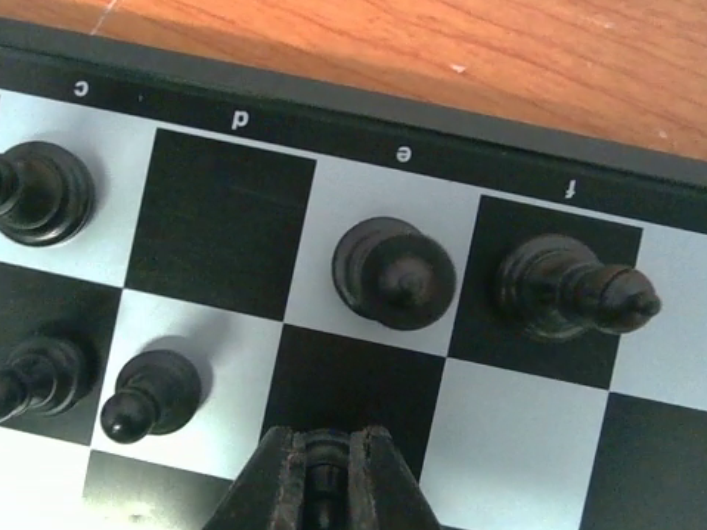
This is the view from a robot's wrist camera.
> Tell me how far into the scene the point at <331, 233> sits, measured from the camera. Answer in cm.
Looks like 11.0 cm.
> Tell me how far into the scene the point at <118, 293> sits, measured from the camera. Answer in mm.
It's 109 mm away.
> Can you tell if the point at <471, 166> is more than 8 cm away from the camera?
yes
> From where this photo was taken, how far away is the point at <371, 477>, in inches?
It's 2.9 in away.
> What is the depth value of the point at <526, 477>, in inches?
The depth is 4.4 in.
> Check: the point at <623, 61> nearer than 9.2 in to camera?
yes
